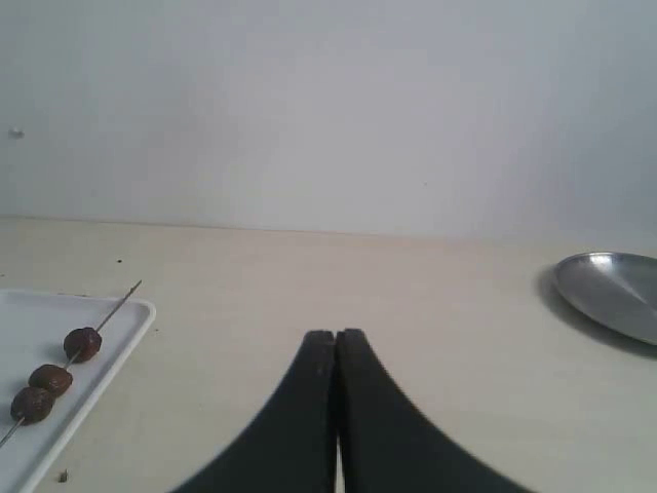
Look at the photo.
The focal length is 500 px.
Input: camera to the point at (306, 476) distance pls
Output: 6.4 cm
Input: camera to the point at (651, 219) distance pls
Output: 67.1 cm
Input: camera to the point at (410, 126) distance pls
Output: 63.8 cm
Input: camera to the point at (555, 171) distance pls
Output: 65.0 cm
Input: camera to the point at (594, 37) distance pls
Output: 57.3 cm
